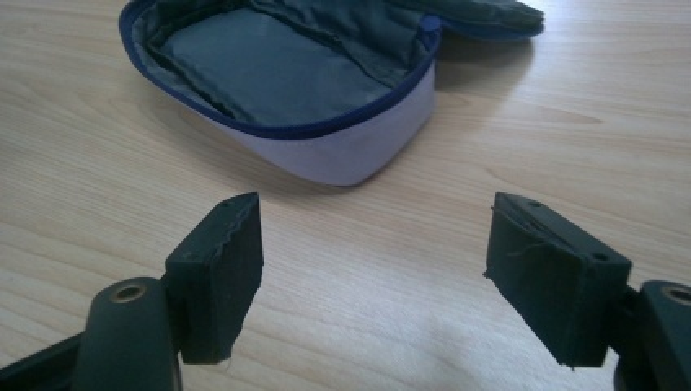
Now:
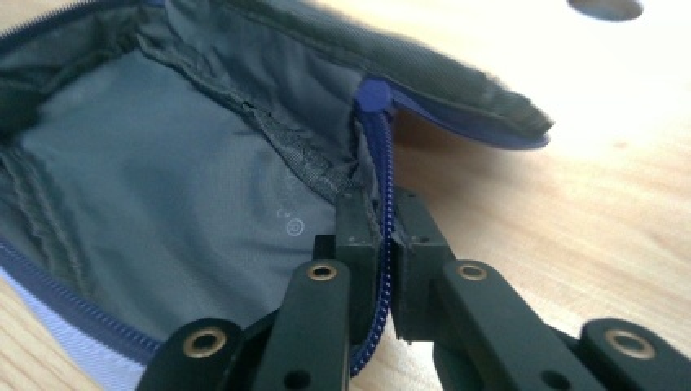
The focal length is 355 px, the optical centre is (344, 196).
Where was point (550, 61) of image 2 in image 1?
hidden
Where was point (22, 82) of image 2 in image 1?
moved
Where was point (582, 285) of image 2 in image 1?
[430, 217]
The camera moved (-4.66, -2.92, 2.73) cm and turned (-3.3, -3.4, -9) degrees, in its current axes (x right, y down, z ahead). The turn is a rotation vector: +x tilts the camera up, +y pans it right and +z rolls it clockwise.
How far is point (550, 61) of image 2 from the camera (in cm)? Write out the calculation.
Match in image 1: hidden, so can't triangulate
Depth by eye: about 21.9 cm
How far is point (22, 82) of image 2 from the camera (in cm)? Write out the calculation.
Match in image 1: it moved, so can't triangulate
Depth by eye: about 17.9 cm
